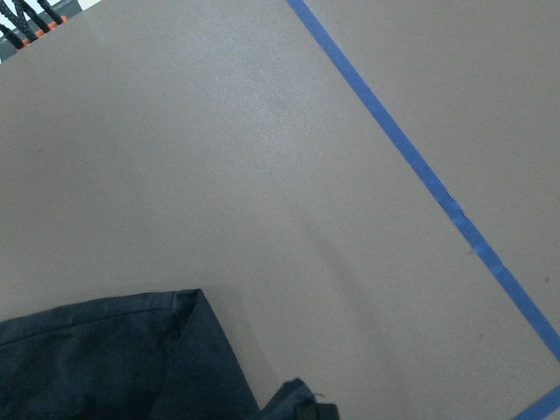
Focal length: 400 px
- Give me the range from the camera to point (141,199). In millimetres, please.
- Around 282 millimetres
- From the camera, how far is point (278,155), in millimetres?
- Around 283 millimetres
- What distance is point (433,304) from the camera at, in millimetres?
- Around 258 millimetres
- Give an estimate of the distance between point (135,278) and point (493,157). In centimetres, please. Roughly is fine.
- Around 26 centimetres
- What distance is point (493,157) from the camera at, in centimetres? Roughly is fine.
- Around 27 centimetres
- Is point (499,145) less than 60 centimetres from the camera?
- Yes
